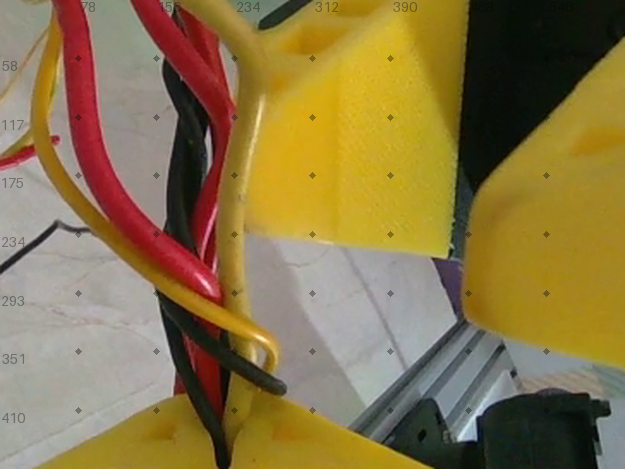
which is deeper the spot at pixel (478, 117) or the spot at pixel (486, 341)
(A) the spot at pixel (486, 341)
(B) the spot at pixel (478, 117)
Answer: (A) the spot at pixel (486, 341)
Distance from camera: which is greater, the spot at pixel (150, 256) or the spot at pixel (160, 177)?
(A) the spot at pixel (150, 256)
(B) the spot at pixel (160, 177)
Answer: (B) the spot at pixel (160, 177)
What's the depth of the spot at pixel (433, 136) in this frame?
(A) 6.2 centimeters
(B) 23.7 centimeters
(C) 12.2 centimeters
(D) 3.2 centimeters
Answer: (C) 12.2 centimeters
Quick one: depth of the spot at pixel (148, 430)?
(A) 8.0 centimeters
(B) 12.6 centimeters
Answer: (A) 8.0 centimeters
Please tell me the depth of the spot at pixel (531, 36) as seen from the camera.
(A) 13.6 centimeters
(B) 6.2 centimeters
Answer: (A) 13.6 centimeters
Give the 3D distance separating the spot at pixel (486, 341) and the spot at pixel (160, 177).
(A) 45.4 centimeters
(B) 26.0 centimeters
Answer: (A) 45.4 centimeters
